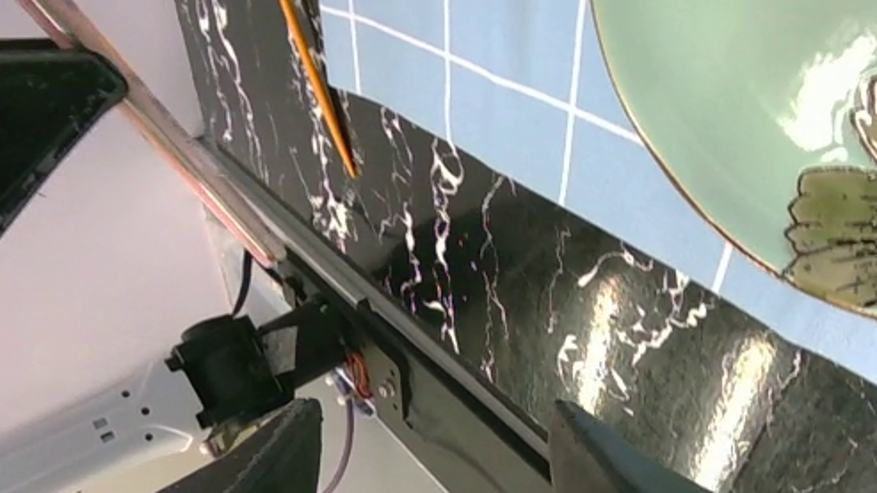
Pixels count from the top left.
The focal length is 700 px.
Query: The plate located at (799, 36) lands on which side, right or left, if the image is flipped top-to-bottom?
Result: right
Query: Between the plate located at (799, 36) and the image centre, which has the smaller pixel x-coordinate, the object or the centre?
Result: the centre
